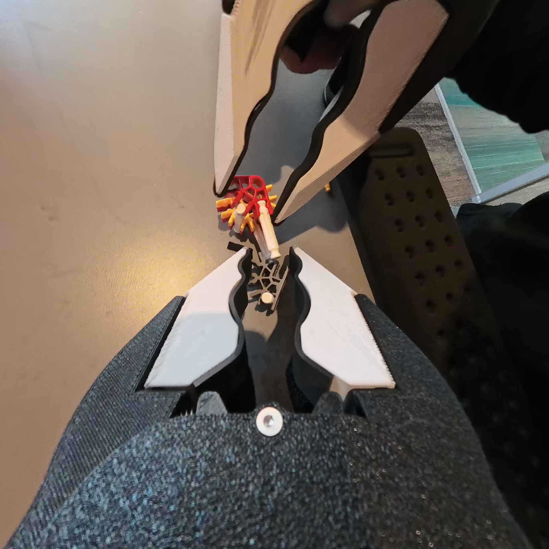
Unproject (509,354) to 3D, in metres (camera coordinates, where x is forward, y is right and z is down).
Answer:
(0.199, 0.203, 0.069)

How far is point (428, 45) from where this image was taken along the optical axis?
3.50 inches

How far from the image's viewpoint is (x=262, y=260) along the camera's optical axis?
0.144m

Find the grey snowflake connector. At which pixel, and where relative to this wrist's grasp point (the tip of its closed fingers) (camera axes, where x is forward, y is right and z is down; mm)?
(267, 280), offset (-12, -4, 19)

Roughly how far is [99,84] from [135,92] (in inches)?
0.82

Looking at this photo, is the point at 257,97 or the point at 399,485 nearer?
the point at 399,485

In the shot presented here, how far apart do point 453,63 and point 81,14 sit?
0.228 m

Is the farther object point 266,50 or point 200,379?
point 266,50

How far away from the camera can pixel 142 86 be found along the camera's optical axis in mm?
158

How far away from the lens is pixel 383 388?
62mm

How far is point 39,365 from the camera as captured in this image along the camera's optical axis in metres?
0.115

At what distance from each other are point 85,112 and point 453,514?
0.230m

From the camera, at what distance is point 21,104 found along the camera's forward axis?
13.4 cm

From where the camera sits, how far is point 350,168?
180mm

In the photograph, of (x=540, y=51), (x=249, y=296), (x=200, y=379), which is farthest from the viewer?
(x=540, y=51)

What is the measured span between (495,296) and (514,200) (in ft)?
5.698

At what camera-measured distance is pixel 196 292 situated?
96 mm

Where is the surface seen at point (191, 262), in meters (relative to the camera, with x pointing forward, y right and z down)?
(0.147, -0.053, -0.008)
